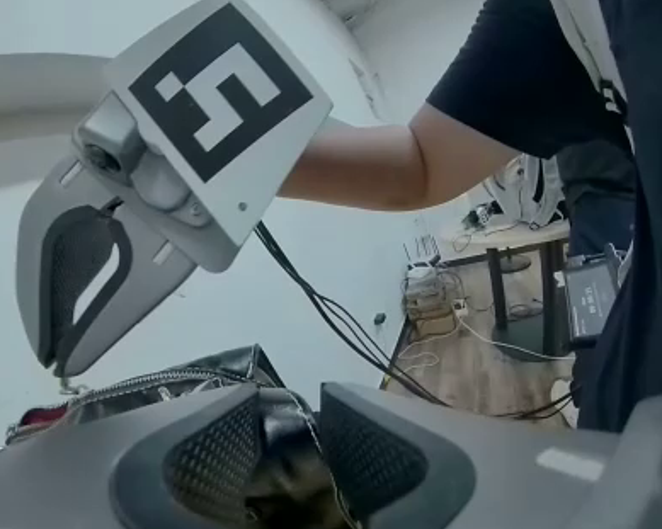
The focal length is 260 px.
Input: Out of the spot at (264, 189) and the spot at (416, 320), which one is the farther away?
Output: the spot at (416, 320)
Input: Measure the spot at (128, 77) to the spot at (264, 189), straight line.
Output: 8.9 cm
Input: I want to know how far the spot at (416, 320) is from the spot at (242, 337).
Output: 167.5 cm
Input: what is distance of the spot at (281, 60) to the camera
Output: 9.7 cm
Input: Which has the larger distance to the camera, the spot at (472, 359) or the spot at (242, 337)?
Output: the spot at (472, 359)
